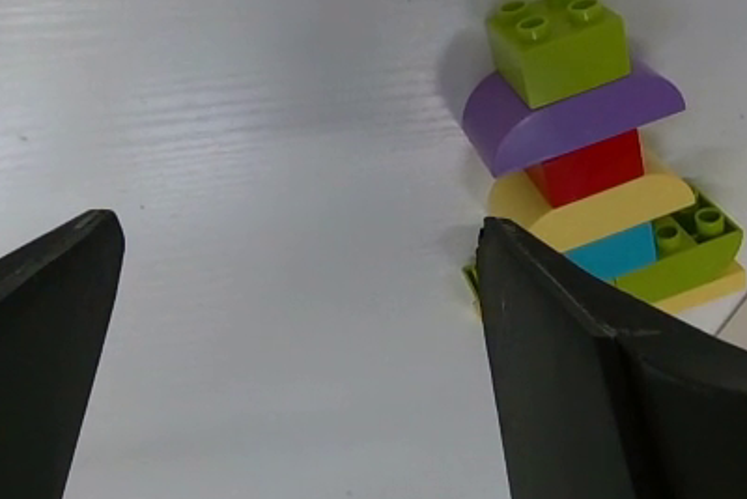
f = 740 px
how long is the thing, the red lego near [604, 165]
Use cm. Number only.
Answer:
3.4
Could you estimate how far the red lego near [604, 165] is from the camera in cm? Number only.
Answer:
23.3
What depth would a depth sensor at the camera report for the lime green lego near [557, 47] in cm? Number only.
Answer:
21.1
